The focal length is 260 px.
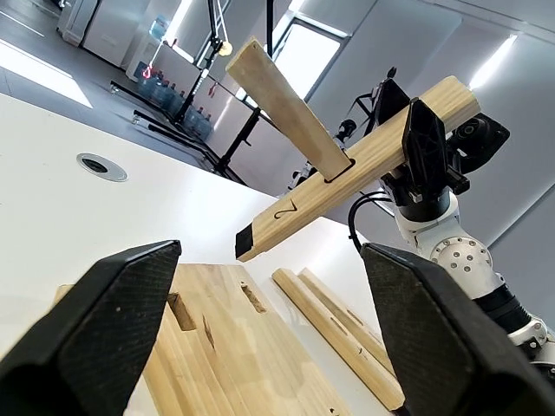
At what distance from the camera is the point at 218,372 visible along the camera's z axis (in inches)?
7.03

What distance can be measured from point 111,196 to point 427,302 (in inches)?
13.67

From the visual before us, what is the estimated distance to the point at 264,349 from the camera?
224 millimetres

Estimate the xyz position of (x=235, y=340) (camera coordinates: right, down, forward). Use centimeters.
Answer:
(-3.4, 9.1, 21.1)

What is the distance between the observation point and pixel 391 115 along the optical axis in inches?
8.80

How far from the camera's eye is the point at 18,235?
0.199 m

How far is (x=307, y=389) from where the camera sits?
21.6cm

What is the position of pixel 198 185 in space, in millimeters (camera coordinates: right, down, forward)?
(-157, -82, 521)

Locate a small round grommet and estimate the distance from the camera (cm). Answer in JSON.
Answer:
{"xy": [101, 167], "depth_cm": 34.9}

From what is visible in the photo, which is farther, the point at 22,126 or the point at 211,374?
the point at 22,126

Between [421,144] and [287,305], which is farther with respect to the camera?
[287,305]

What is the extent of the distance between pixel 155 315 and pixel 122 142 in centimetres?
47.7

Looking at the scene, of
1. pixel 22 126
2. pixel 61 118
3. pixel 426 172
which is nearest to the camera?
pixel 426 172

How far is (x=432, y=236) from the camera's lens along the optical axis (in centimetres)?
28.8

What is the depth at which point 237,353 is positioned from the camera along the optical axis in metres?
0.201

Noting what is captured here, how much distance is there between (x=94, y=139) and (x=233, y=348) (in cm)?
38.8

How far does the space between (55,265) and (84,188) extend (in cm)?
12.8

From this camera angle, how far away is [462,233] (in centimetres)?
29.0
